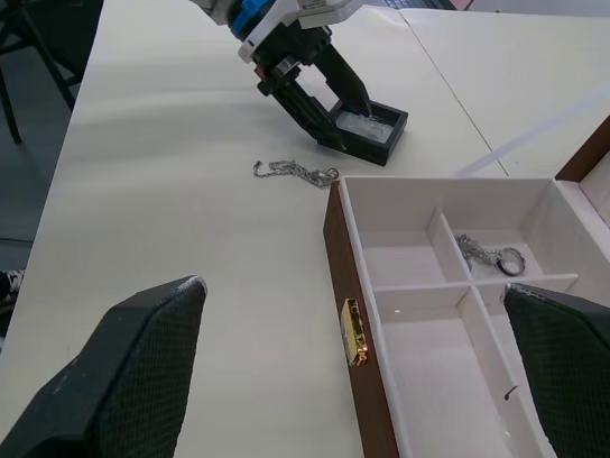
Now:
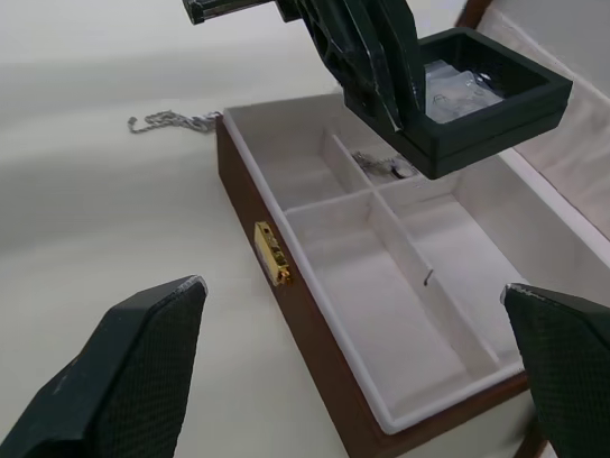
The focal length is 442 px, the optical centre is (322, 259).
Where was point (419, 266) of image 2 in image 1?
[503, 377]
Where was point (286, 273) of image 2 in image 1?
[364, 356]
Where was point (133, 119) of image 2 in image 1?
[259, 163]
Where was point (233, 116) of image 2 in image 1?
[348, 185]
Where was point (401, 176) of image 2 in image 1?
[506, 272]
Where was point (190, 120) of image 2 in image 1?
[309, 173]
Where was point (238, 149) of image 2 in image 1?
[345, 219]
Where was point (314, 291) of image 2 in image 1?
[386, 385]
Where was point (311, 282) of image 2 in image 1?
[385, 375]
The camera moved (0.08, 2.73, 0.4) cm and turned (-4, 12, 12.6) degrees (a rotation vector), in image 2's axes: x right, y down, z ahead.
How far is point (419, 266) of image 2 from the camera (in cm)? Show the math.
Same point in image 1: (503, 377)
Lens distortion: small
Corrected for the turn = (503, 377) rotated by (4, -12, -12.6) degrees = (417, 309)
Shift in y = 309 - 266 = 43 px
Pixels from centre = 309 - 259 = 50 px
Depth = (focal length * move down - pixels from centre * move ahead) / shift = (442 * 2.73 - 50 * 0.4) / 43 = (1206.66 - 20) / 43 = 1186.66 / 43 = 27.6 cm
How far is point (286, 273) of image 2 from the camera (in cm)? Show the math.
Same point in image 1: (364, 356)
Lens distortion: small
Corrected for the turn = (364, 356) rotated by (4, -12, -12.6) degrees = (288, 323)
Shift in y = 323 - 273 = 50 px
Pixels from centre = 323 - 259 = 64 px
Depth = (focal length * move down - pixels from centre * move ahead) / shift = (442 * 2.73 - 64 * 0.4) / 50 = (1206.66 - 25.6) / 50 = 1181.06 / 50 = 23.6 cm
